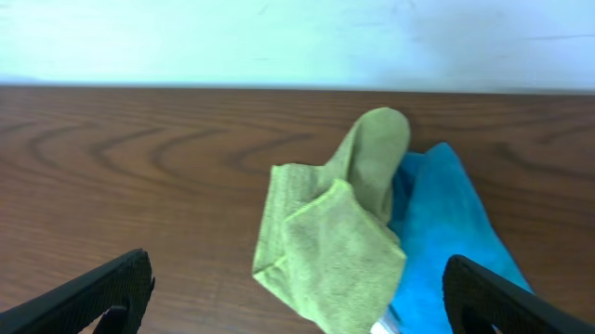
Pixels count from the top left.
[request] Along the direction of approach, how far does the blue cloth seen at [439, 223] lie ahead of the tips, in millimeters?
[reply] Around 138 millimeters forward.
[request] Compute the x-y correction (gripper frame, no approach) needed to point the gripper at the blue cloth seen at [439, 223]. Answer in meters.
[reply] It's 0.12 meters to the right and 0.08 meters down in the gripper's frame.
